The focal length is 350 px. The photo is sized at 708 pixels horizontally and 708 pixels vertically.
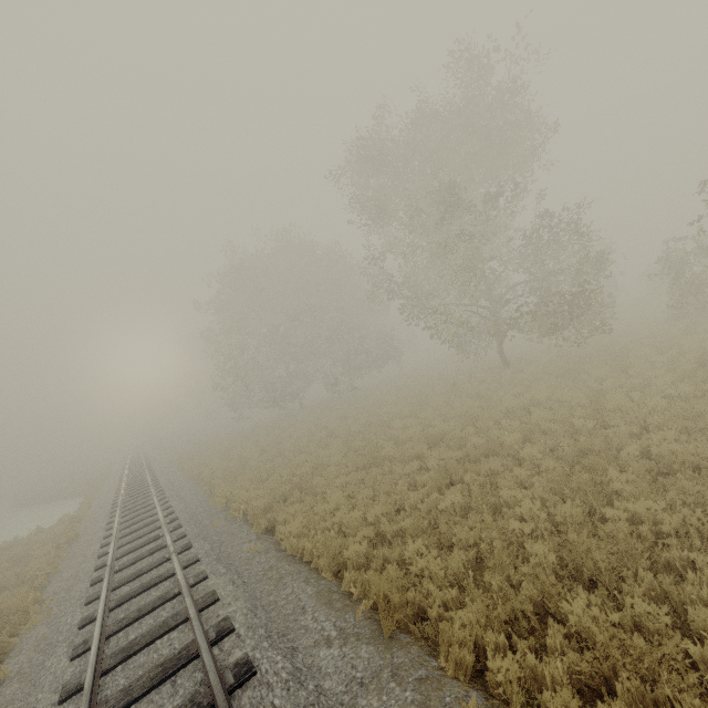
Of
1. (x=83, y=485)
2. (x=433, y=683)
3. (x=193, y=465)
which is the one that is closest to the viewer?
(x=433, y=683)

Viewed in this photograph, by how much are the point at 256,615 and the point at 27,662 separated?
5.46 metres

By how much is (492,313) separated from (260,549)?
18.0m

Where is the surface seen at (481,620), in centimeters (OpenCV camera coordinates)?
(172, 358, 476)

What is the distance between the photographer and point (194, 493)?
16656 mm

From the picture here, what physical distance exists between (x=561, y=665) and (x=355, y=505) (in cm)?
669

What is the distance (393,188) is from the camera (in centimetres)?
2183

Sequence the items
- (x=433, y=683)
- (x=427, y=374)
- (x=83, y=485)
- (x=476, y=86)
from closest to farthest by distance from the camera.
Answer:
(x=433, y=683) < (x=476, y=86) < (x=427, y=374) < (x=83, y=485)

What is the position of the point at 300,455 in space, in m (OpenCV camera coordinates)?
(-2.53, 4.77, 16.67)

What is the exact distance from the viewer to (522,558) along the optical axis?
20.0ft

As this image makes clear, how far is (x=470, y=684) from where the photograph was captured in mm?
4223

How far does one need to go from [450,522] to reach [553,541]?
209cm

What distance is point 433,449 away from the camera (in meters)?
12.7

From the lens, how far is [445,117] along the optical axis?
18.0m

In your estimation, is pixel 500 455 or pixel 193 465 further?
pixel 193 465

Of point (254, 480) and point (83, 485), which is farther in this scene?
point (83, 485)

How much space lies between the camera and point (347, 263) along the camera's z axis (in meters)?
33.4

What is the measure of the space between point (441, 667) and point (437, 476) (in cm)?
511

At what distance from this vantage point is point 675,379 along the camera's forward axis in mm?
11102

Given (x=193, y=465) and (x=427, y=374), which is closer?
(x=193, y=465)
